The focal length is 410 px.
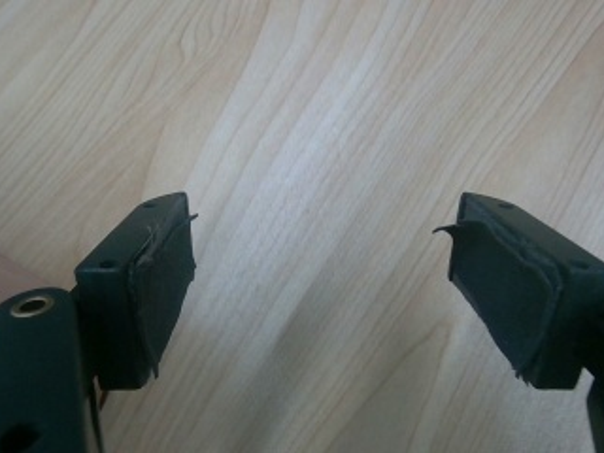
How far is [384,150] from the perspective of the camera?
15.0 centimetres

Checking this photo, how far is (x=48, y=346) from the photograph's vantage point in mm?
61

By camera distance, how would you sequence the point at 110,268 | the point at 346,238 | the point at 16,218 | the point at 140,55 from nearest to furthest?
the point at 110,268, the point at 346,238, the point at 16,218, the point at 140,55

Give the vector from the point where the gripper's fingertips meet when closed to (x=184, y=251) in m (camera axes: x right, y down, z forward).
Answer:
(-0.036, 0.004, -0.011)

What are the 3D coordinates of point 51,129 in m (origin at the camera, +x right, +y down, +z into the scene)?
(-0.116, -0.045, 0.186)

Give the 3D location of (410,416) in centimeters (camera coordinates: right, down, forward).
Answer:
(3.1, 5.4, 11.8)

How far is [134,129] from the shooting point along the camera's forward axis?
177 millimetres

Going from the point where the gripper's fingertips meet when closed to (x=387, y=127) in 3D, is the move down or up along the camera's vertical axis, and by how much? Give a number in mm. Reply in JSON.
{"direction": "up", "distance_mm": 39}

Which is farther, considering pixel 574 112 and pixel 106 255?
pixel 574 112

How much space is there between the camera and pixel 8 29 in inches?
8.72

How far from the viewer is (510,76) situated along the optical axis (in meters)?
0.152

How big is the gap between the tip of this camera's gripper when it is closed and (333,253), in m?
0.029

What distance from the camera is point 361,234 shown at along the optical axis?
0.459 ft

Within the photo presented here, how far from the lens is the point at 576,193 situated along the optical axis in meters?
0.132

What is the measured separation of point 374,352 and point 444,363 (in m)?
0.020

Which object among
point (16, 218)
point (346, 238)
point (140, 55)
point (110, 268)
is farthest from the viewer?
point (140, 55)

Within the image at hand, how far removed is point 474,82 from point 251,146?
0.088 metres

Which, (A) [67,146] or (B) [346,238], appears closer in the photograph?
(B) [346,238]

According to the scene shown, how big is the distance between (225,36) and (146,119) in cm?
5.3

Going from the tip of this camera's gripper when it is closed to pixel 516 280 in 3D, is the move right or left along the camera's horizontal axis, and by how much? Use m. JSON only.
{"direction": "right", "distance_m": 0.035}

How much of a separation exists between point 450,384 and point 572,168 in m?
0.081

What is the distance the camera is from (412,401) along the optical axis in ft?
0.390

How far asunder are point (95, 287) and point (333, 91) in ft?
0.405

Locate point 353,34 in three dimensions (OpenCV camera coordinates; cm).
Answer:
(2.2, -8.1, 17.4)

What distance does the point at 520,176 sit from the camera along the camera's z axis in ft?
0.452

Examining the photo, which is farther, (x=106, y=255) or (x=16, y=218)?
(x=16, y=218)

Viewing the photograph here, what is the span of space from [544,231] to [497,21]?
0.119m
